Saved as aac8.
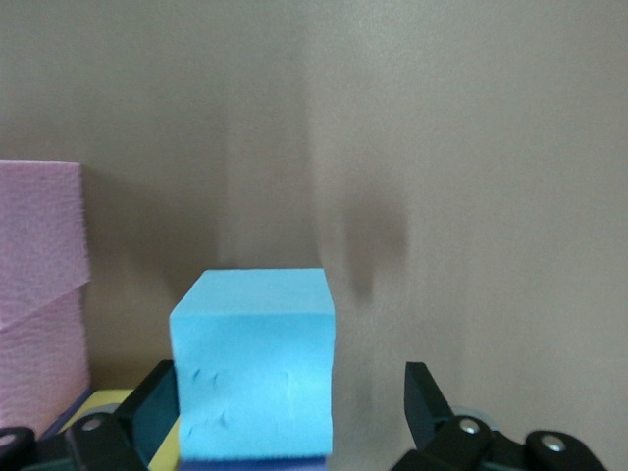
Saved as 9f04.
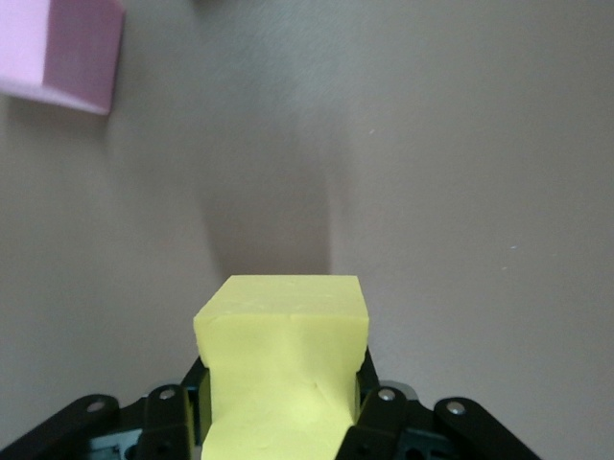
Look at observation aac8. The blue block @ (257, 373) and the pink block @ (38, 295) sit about 4 inches from each other.
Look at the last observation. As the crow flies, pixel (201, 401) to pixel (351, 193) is 6 inches.
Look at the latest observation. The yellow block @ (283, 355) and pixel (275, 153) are 5 inches apart.
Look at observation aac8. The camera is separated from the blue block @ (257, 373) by 5 inches.
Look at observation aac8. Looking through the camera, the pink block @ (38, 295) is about 6 inches away.
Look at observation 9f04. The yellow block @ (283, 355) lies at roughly 5 inches from the camera.
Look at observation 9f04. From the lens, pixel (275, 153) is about 9 inches away.
